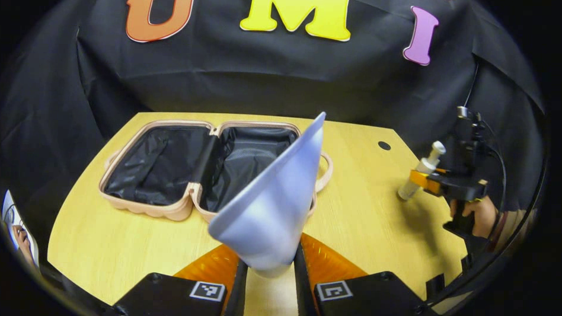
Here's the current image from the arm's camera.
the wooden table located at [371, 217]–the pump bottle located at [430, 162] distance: 19.7 centimeters
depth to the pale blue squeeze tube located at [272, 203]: 7.1 centimeters
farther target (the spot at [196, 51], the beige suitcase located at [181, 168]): the spot at [196, 51]
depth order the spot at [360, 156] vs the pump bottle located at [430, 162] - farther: the spot at [360, 156]
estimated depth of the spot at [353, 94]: 58.7 centimeters
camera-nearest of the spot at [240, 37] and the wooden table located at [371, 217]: the wooden table located at [371, 217]
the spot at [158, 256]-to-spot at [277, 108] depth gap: 38.8 centimeters
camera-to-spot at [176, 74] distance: 49.4 centimeters
